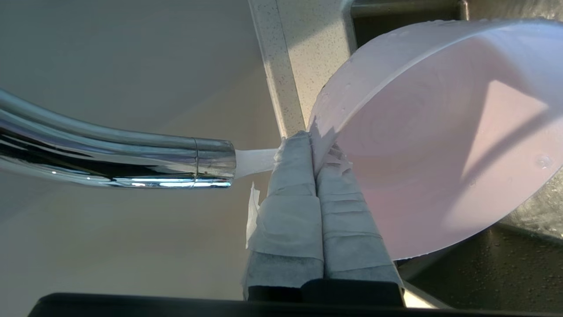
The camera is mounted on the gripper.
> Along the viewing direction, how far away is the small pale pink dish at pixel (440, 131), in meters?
About 0.181 m.
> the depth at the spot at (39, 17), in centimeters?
About 34.6 cm.
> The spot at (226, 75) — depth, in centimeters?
About 47.3 cm.
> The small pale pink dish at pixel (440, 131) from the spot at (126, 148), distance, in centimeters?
About 17.7 cm.
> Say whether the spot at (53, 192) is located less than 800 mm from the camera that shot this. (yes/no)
Yes.
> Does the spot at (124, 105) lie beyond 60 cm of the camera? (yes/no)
No.
